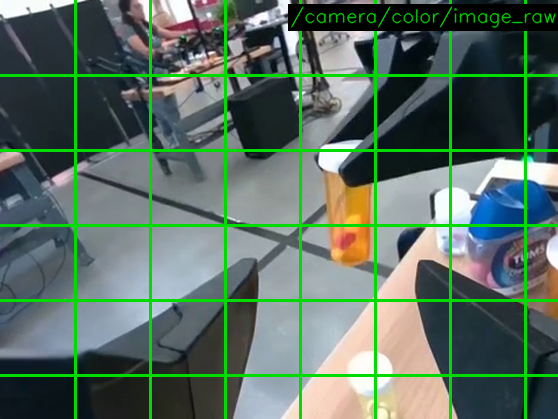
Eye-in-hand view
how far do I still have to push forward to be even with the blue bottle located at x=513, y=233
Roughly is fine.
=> about 164 mm
